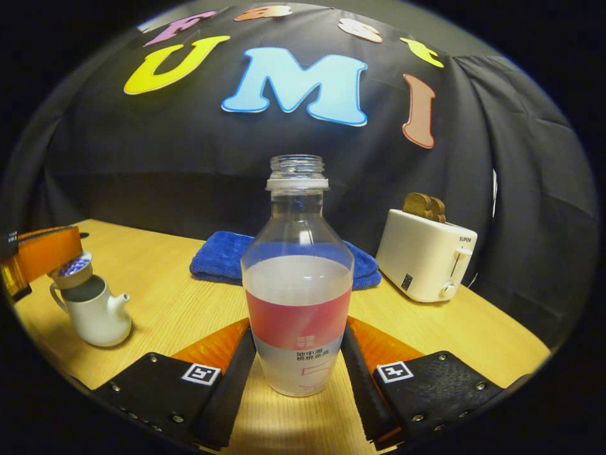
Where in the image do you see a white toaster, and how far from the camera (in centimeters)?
(427,256), 27.8 centimeters

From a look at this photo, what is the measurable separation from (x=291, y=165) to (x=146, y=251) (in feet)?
1.317

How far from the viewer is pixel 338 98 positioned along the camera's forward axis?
0.392 m

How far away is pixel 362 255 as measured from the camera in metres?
0.378

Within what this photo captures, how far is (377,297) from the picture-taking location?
0.311 meters

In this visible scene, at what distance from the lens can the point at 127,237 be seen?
35.4 cm

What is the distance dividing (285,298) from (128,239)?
487 millimetres

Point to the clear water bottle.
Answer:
(298, 284)

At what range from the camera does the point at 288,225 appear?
9.9 cm

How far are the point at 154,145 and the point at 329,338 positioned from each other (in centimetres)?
53.7

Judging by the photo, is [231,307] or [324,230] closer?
[324,230]

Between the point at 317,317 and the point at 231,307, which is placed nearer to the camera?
the point at 317,317

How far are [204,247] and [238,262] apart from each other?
0.079 metres

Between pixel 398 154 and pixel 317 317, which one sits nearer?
pixel 317 317

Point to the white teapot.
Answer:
(96, 315)

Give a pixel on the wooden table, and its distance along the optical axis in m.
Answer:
[175,304], 0.204 m

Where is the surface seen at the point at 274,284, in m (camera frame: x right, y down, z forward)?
(-0.013, 0.029, 0.088)

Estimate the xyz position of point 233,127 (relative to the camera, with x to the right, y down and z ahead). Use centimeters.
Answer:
(-14.9, -25.1, 37.2)

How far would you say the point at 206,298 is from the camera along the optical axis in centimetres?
23.6

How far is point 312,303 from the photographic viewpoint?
0.087m

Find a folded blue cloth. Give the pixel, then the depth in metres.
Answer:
(225, 256), 0.318 metres

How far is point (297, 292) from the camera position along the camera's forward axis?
0.283ft
